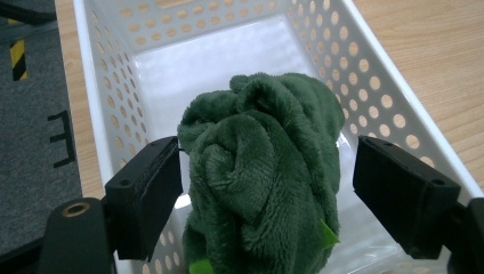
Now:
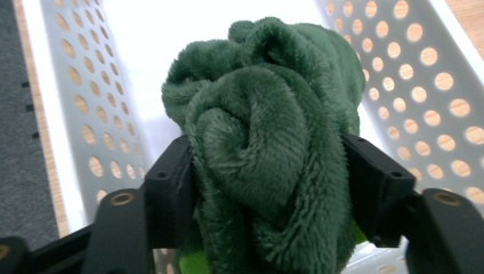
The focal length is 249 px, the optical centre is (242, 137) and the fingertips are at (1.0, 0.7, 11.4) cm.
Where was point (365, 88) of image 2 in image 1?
[345, 124]
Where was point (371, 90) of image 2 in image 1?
[351, 126]
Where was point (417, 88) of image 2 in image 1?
[382, 125]
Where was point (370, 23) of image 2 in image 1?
[344, 73]
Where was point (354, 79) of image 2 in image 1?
[332, 117]
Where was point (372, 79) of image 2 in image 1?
[351, 116]
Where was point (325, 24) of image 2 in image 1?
[312, 71]
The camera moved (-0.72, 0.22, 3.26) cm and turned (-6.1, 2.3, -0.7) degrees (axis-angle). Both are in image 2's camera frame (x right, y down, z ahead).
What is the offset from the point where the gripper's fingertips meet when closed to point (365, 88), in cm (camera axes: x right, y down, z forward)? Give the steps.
In image 1: (345, 124)
Lens distortion: small
With the camera's turn undone = (345, 124) rotated by (6.1, -2.3, 0.7) degrees = (335, 99)
Parallax in x = 335 - 365 = -30 px
Pixels from centre = 335 - 242 = 93 px
Depth = (focal length · move right - pixels from centre · move ahead) / parallax = (249 · (-0.72) - 93 · 3.26) / (-30) = (-179.28 - 303.18) / (-30) = -482.46 / (-30) = 16.1 cm
Right of the camera ≈ 8.1 cm
Down from the camera ≈ -3.2 cm
From the fingertips = (right, down, depth) - fingertips = (8.1, -3.2, 16.1) - (1.0, 0.7, 11.4) = (7.1, -3.9, 4.7) cm
Between the fingers? no
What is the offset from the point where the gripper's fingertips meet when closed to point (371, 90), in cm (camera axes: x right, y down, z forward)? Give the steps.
In image 1: (351, 126)
Lens distortion: small
With the camera's turn undone = (351, 126) rotated by (6.1, -2.3, 0.7) degrees = (341, 101)
Parallax in x = 341 - 371 = -30 px
Pixels from centre = 341 - 242 = 99 px
Depth = (focal length · move right - pixels from centre · move ahead) / parallax = (249 · (-0.72) - 99 · 3.26) / (-30) = (-179.28 - 322.74) / (-30) = -502.02 / (-30) = 16.7 cm
Right of the camera ≈ 8.8 cm
Down from the camera ≈ -3.1 cm
From the fingertips = (right, down, depth) - fingertips = (8.8, -3.1, 16.7) - (1.0, 0.7, 11.4) = (7.8, -3.8, 5.3) cm
Between the fingers? no
